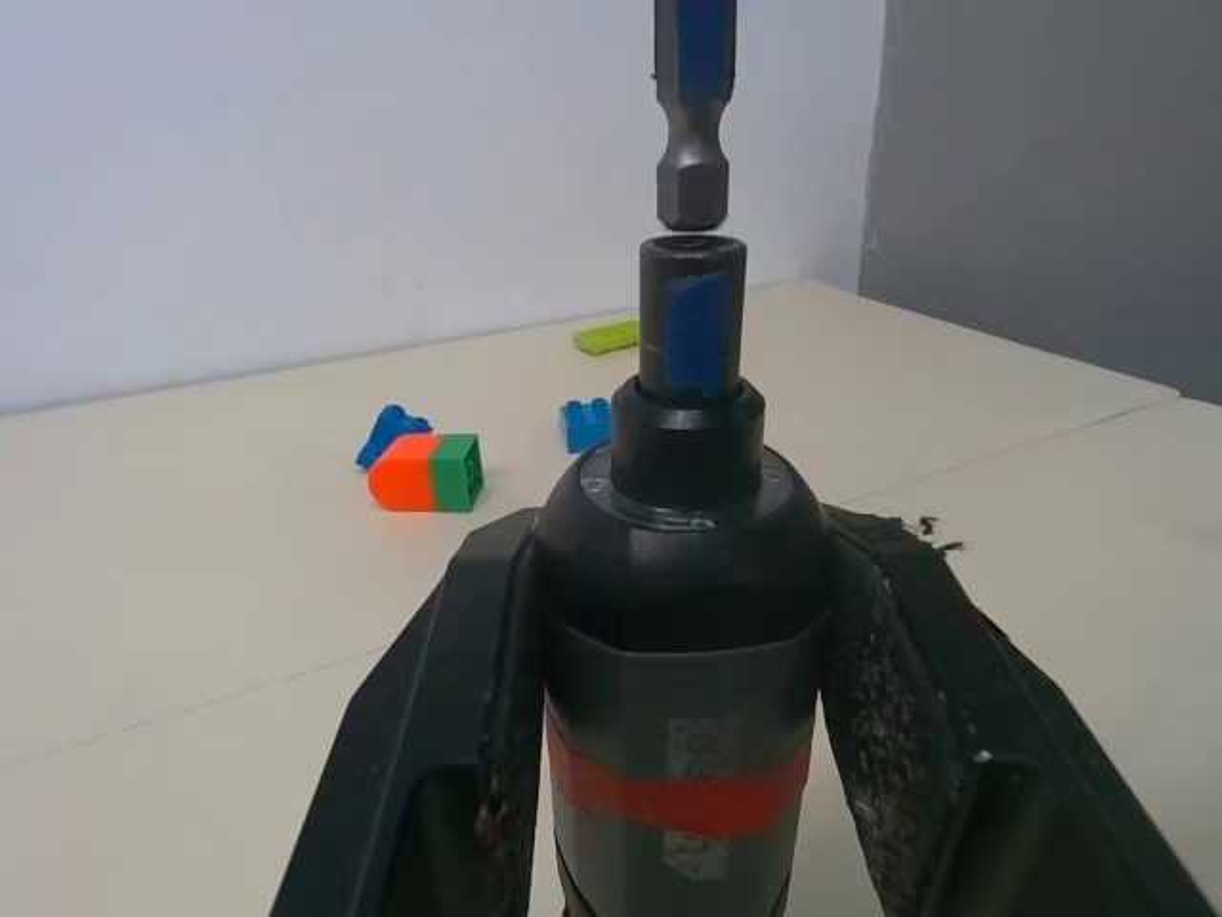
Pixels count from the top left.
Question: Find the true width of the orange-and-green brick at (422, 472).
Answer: Approximately 6 centimeters

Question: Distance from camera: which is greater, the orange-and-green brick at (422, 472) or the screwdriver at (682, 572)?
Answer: The orange-and-green brick

